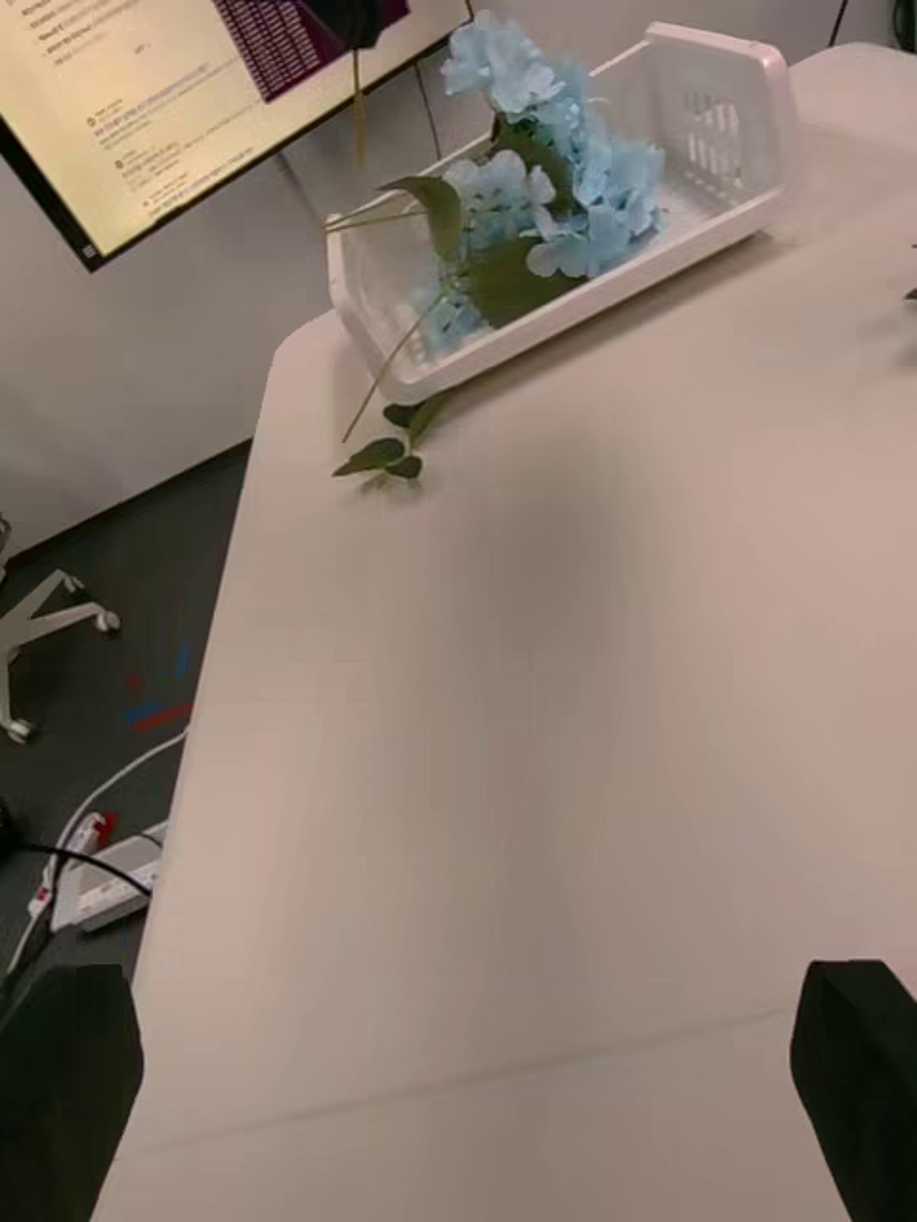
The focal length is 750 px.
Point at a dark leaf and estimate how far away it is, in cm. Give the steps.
Location: (377, 455)
Edges: (336, 476), (401, 444)
Span in the image = √((401 − 336)² + (476 − 444)²) = 72 px
Actual span ≈ 6.1 cm
Depth = focal length × actual span ÷ span in the image = 750 × 6.1 ÷ 72 = 63.5 cm
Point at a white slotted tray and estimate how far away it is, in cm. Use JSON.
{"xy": [726, 128], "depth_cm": 61.5}
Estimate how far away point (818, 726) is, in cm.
32.0
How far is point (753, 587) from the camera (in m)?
0.383
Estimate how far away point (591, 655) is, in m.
0.400
